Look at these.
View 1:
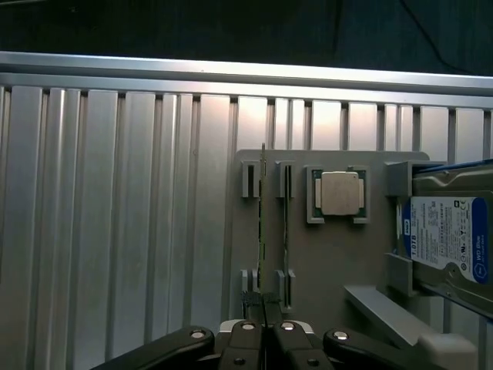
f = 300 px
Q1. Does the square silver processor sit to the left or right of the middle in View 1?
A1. Right.

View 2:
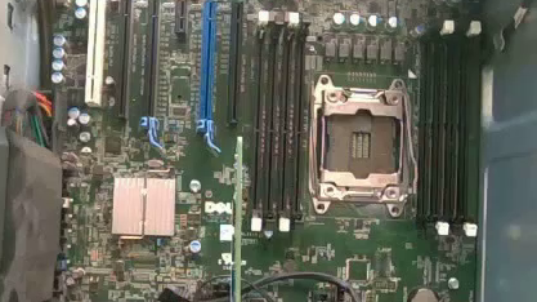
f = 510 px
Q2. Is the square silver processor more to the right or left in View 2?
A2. Left.

